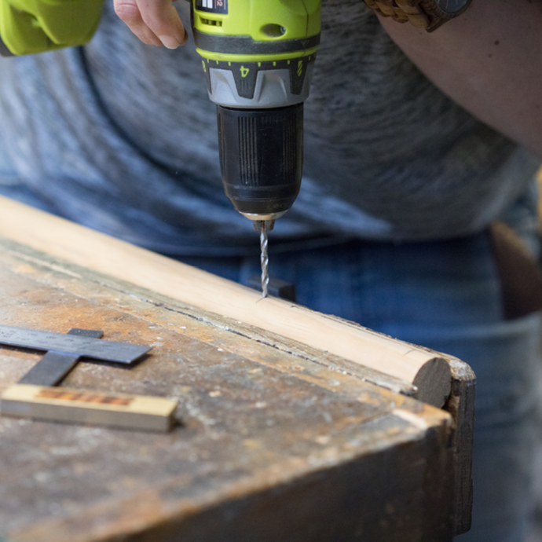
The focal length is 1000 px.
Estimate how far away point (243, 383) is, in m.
0.443
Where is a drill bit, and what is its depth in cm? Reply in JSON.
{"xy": [263, 251], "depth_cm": 52.4}
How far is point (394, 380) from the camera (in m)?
0.453
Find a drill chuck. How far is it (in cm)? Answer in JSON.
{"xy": [261, 159], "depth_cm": 47.1}
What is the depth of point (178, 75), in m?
0.658
